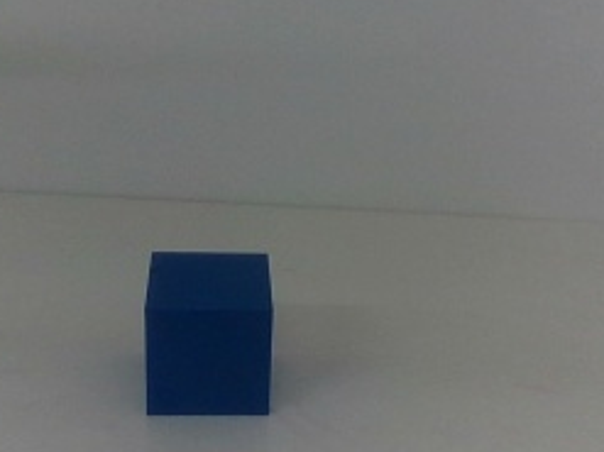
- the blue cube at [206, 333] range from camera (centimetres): 43.3
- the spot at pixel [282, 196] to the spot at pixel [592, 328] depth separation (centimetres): 12.1
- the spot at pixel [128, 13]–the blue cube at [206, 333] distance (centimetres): 25.8
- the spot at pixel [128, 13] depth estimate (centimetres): 62.4
